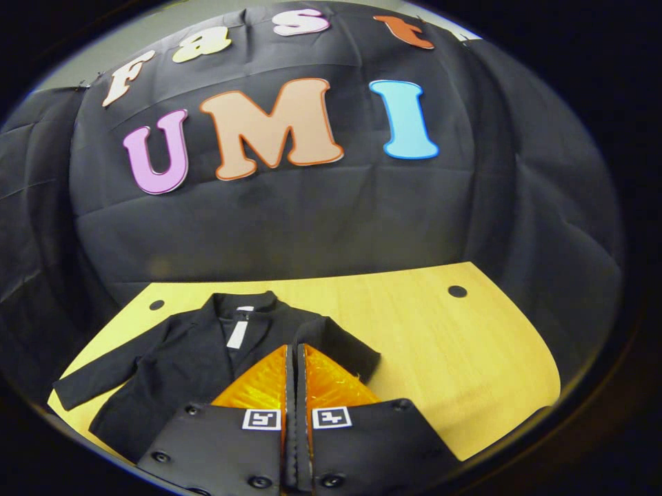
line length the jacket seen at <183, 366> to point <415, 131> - 33.3 inches.
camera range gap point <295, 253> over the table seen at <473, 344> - 12.9 inches.
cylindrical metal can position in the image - Not in frame.
